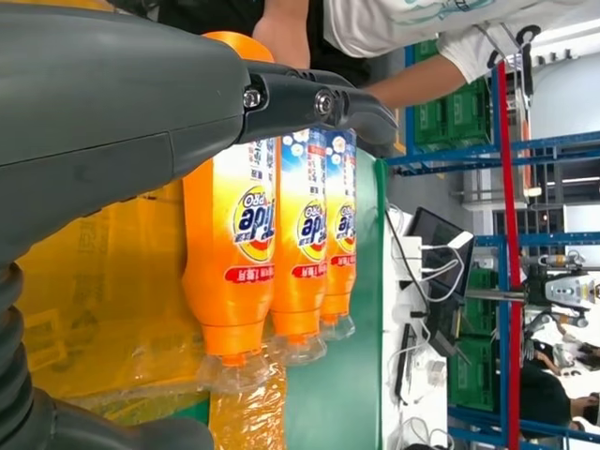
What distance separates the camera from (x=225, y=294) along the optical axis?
1.065 ft

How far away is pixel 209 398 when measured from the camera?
0.38 metres

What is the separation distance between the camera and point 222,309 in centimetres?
32.7

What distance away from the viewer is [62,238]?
26.6 centimetres

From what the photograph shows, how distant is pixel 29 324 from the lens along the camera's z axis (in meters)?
0.25
